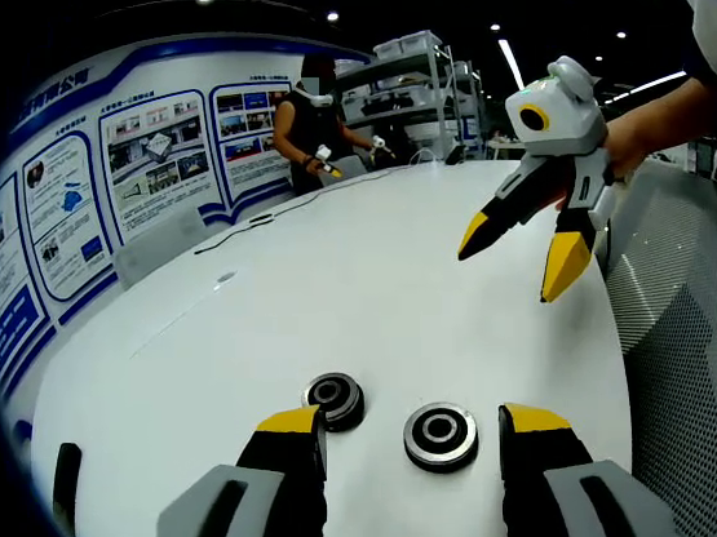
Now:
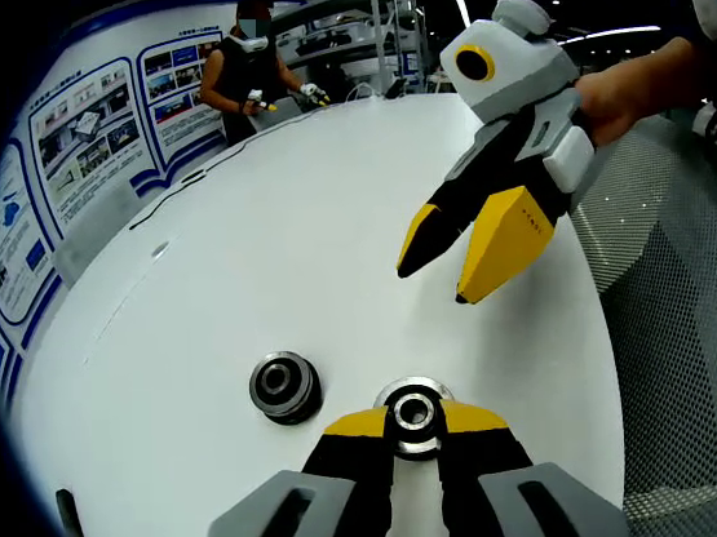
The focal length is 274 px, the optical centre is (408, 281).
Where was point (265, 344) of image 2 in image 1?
[319, 365]
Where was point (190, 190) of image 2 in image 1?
[258, 230]
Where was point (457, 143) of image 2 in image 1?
hidden
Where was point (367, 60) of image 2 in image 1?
[428, 123]
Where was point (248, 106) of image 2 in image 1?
[314, 163]
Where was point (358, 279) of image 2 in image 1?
[410, 323]
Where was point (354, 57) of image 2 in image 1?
[416, 120]
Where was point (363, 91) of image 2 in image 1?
[425, 155]
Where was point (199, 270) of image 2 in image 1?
[265, 299]
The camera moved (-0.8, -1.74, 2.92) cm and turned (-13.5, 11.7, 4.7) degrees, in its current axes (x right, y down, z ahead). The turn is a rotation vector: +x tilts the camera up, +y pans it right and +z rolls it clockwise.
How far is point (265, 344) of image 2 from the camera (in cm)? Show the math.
Same point in image 1: (319, 365)
Lens distortion: too large to triangulate
Estimated depth ≈ 17.9 cm
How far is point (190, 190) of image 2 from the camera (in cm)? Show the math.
Same point in image 1: (258, 230)
Lens distortion: too large to triangulate
Estimated depth ≈ 55.3 cm
